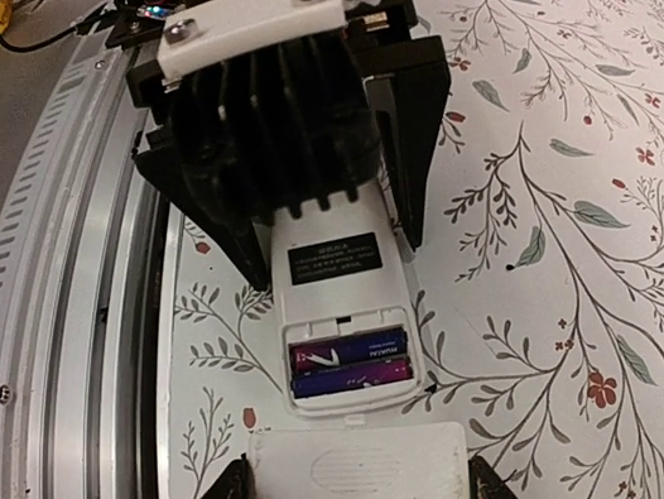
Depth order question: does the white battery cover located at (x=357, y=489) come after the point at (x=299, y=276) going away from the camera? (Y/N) N
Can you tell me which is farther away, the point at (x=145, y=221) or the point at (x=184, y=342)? the point at (x=145, y=221)
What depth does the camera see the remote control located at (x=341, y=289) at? around 16.8 cm
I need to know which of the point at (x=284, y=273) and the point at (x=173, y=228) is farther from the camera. the point at (x=173, y=228)
